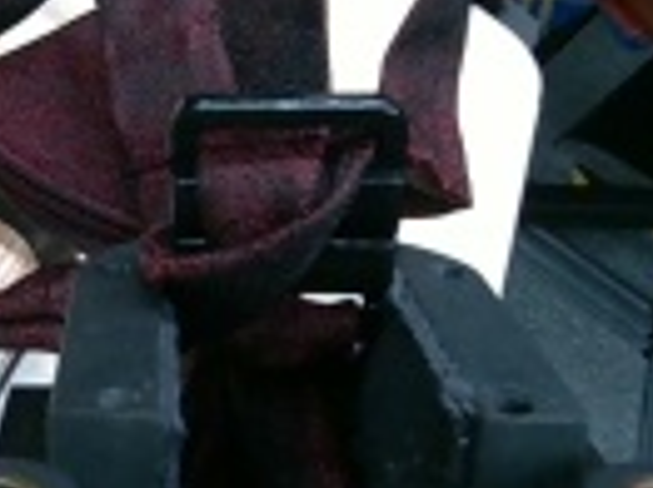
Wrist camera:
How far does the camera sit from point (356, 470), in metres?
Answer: Estimated at 0.101 m.
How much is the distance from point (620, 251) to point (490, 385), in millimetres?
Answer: Roughly 1480 mm.
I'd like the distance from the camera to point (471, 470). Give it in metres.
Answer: Looks like 0.077 m.
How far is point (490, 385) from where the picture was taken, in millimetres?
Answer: The camera is 80 mm from point (490, 385).
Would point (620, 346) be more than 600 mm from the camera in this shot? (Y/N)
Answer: Y
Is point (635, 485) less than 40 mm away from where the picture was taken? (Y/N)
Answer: N
